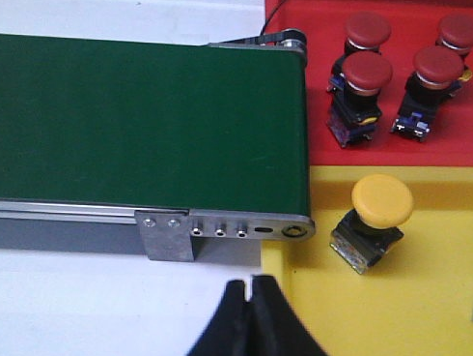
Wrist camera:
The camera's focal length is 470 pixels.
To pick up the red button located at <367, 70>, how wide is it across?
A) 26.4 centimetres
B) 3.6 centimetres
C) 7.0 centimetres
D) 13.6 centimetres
B)

